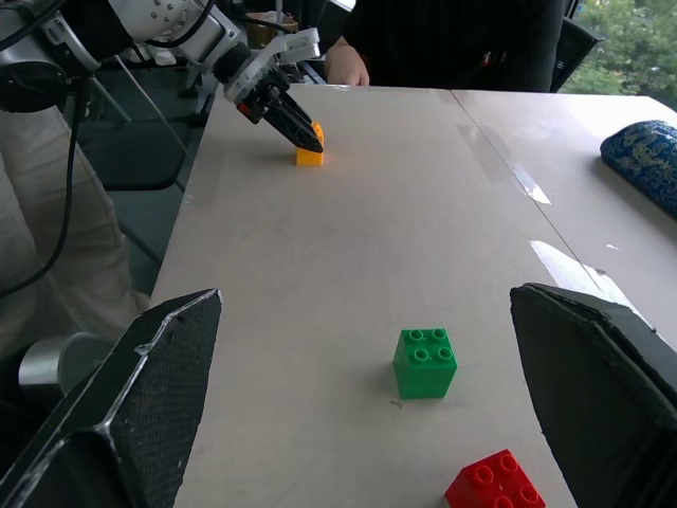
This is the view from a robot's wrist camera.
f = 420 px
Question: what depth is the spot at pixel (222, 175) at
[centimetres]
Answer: 46.5 cm

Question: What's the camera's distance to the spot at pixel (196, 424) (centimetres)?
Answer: 8.4 cm

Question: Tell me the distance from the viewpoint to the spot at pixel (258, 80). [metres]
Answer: 0.430 m

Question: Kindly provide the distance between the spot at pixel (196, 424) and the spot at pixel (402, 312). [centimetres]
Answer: 26.5 cm

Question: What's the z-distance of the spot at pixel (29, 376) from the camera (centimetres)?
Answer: 36.7 cm

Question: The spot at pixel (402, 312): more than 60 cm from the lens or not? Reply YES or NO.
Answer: NO

